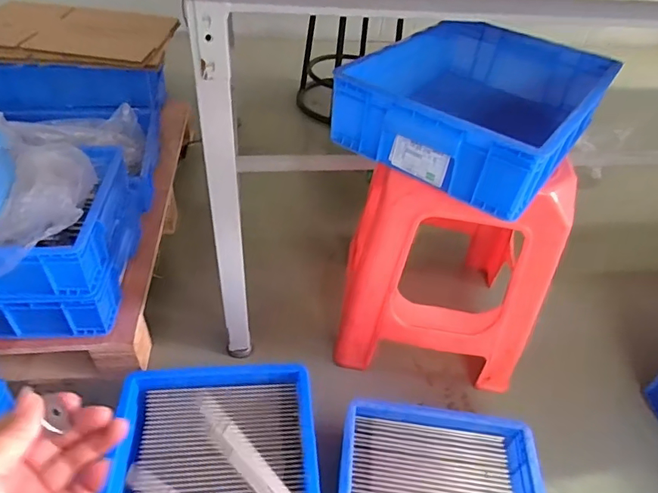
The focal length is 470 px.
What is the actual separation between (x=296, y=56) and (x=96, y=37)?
65.8 centimetres

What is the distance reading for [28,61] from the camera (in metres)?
1.084

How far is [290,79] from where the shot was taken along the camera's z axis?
5.575 ft

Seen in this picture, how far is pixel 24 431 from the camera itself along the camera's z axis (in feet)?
0.963

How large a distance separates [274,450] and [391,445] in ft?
0.615

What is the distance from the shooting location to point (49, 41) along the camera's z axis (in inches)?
46.17

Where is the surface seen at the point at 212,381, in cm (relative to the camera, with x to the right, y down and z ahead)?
(-20.1, 23.2, 81.2)

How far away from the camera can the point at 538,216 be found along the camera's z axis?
26.80 inches

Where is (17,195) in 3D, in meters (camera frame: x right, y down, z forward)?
(-0.485, -0.079, 0.735)

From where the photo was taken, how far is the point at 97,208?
30.22 inches

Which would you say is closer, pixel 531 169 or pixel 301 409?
pixel 531 169

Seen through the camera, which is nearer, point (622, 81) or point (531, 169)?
point (531, 169)

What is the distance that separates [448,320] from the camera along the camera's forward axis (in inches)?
32.69

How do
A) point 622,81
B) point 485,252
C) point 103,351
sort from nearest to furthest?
point 103,351 < point 485,252 < point 622,81

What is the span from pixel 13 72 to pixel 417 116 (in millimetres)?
1037

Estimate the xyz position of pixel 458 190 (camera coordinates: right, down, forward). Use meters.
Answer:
(0.167, -0.072, 0.609)

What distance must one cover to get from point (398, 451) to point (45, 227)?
637mm

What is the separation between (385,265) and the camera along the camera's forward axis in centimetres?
77.5

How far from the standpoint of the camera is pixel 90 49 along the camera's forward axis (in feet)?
3.910

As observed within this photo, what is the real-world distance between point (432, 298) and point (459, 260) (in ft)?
0.537

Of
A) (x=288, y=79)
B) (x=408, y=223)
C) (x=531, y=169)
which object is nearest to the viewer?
(x=531, y=169)

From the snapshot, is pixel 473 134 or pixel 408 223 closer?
pixel 473 134

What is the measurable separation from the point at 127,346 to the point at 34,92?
0.751 metres
